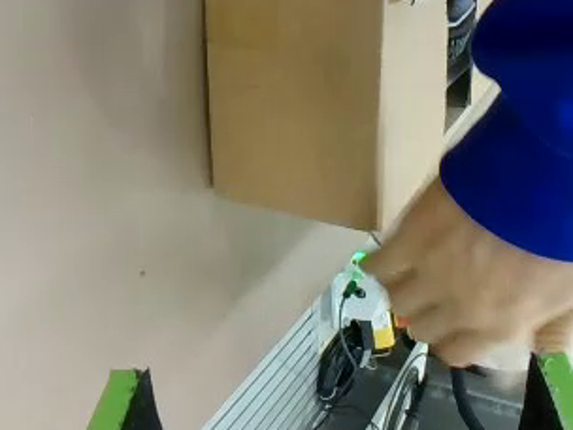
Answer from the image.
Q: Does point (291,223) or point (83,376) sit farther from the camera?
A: Point (291,223)
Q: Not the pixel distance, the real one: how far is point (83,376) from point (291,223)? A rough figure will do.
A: About 229 mm
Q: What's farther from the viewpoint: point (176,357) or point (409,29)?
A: Point (176,357)
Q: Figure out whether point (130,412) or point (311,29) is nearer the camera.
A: Point (130,412)
